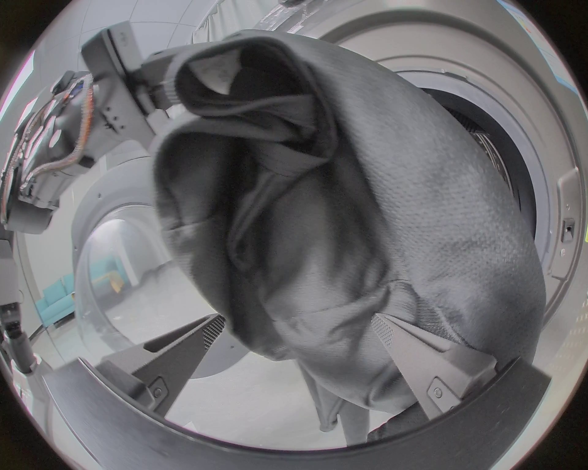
* **depth reading for the point at column 242, row 357:** 0.26 m
* **depth reading for the point at column 219, row 372:** 0.25 m
* **the point at column 219, row 372 ↔ the point at column 242, row 357 distance:** 0.07 m
